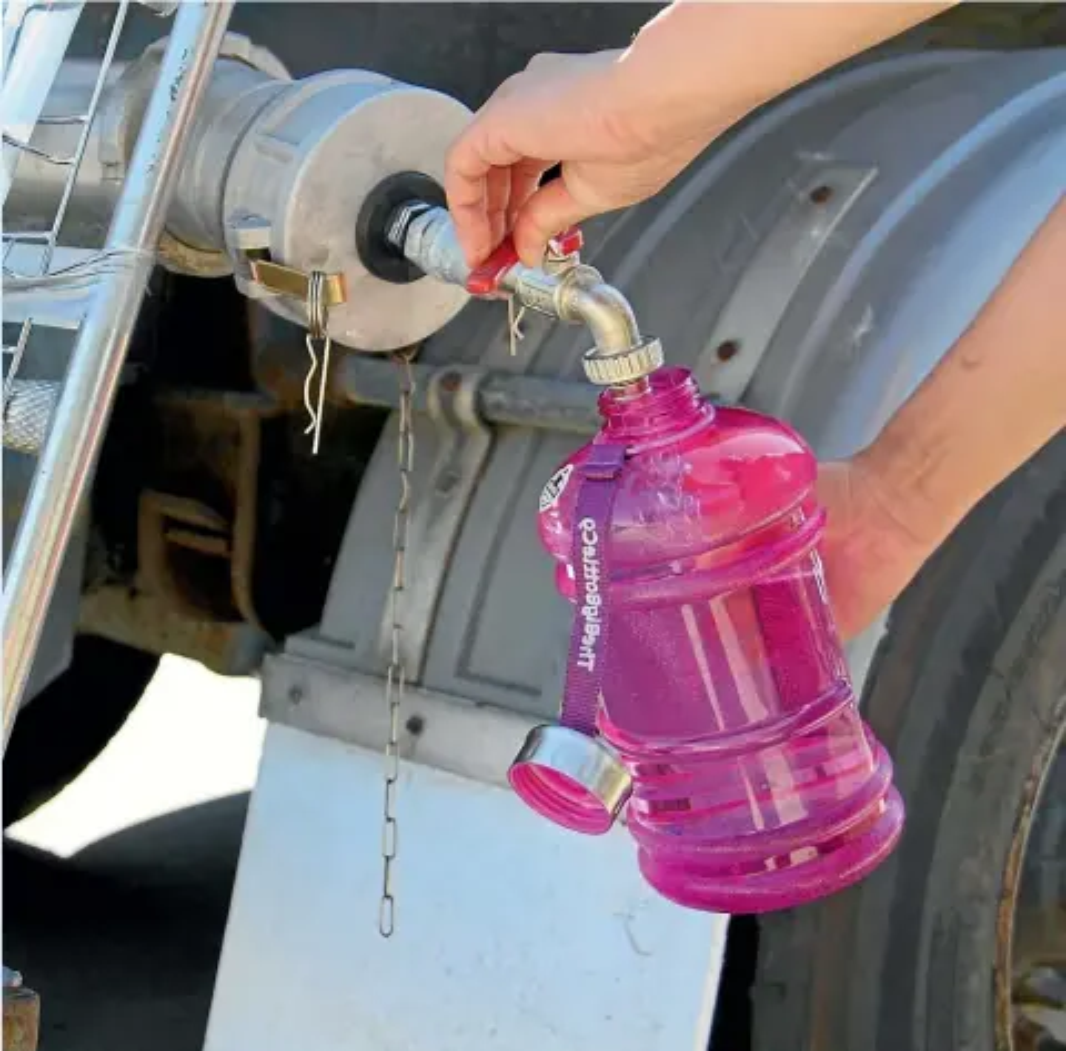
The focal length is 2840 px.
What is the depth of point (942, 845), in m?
1.595
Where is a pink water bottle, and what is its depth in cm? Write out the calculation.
Location: (702, 658)
Endpoints: (640, 347), (756, 912)
Span in the image = √((756 − 640)² + (912 − 347)²) = 577 px
Actual span ≈ 27.3 cm
Depth = focal length × actual span ÷ span in the image = 2840 × 27.3 ÷ 577 = 134.4 cm
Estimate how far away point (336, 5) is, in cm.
193.3
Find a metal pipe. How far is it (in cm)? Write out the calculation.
Location: (487, 394)
Endpoints: (340, 374), (598, 409)
Span in the image = √((598 − 340)² + (409 − 374)²) = 260 px
Actual span ≈ 15.3 cm
Depth = focal length × actual span ÷ span in the image = 2840 × 15.3 ÷ 260 = 167.1 cm
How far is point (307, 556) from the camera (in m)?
2.012
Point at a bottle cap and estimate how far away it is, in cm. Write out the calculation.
Location: (569, 778)
Endpoints: (523, 749), (620, 809)
Span in the image = √((620 − 523)² + (809 − 749)²) = 114 px
Actual span ≈ 5.1 cm
Depth = focal length × actual span ÷ span in the image = 2840 × 5.1 ÷ 114 = 127.1 cm
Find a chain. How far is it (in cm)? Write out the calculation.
Location: (396, 641)
Endpoints: (383, 934), (409, 352)
Span in the image = √((409 − 383)² + (934 − 352)²) = 583 px
Actual span ≈ 34.6 cm
Depth = focal length × actual span ÷ span in the image = 2840 × 34.6 ÷ 583 = 168.5 cm
